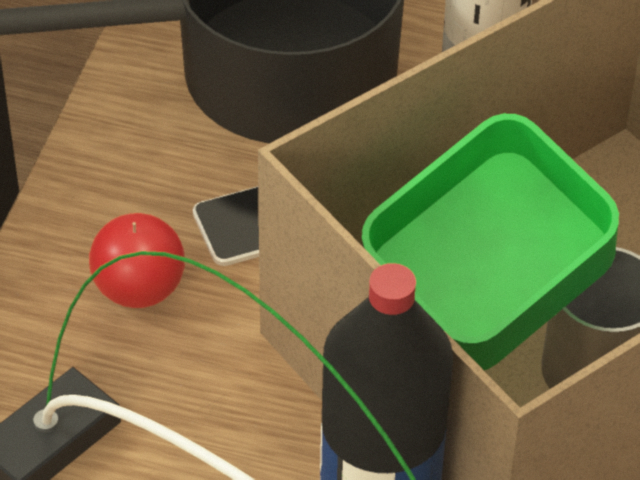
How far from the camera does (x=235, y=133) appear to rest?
6.232 feet

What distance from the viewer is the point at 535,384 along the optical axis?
1723 millimetres

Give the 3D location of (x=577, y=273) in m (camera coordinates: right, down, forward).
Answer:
(0.192, 0.025, 1.605)

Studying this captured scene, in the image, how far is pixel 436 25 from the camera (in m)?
1.993

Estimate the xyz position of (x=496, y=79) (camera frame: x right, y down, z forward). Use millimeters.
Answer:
(141, -128, 1720)

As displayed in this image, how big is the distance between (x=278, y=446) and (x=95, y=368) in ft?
0.544

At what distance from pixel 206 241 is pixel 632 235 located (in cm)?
36.1

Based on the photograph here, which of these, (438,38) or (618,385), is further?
(438,38)

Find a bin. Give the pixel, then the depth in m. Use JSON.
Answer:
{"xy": [497, 235], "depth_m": 1.670}

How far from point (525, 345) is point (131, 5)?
1.447ft

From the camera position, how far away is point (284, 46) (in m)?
1.966

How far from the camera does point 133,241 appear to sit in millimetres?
1725

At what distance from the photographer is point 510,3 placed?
6.123 feet

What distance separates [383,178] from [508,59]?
0.137 m

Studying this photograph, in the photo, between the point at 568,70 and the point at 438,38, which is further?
the point at 438,38

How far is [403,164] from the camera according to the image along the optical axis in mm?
1716

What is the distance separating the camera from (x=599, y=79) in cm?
182.2

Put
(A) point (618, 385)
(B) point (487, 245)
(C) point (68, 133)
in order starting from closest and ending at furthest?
1. (A) point (618, 385)
2. (B) point (487, 245)
3. (C) point (68, 133)
